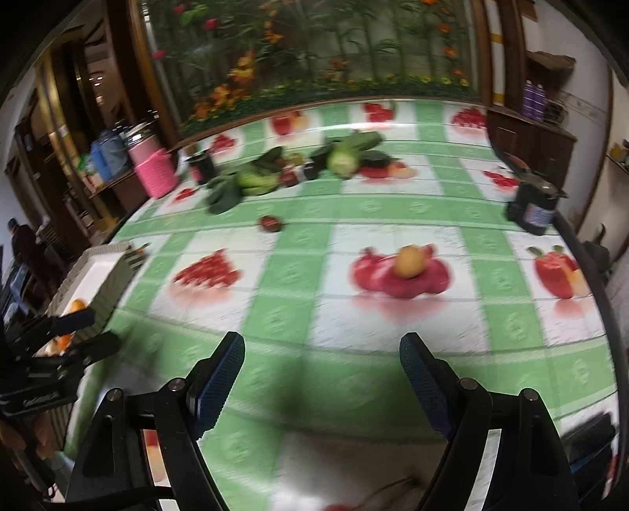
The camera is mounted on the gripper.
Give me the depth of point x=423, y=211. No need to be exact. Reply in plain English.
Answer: The distance from the camera to point x=423, y=211 is 25 cm.
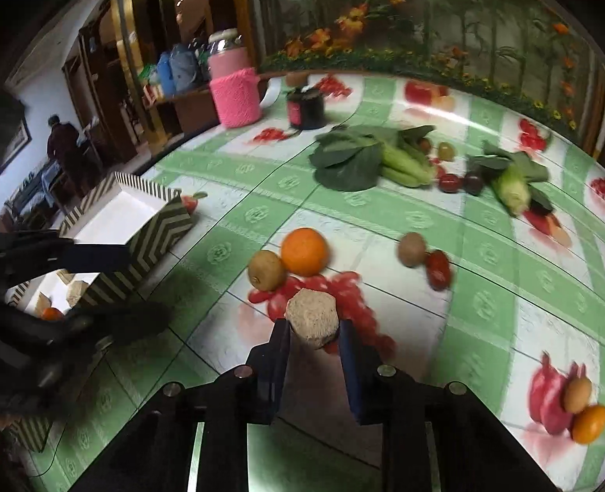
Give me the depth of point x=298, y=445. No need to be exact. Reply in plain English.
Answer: The distance from the camera to point x=298, y=445 is 9 cm.
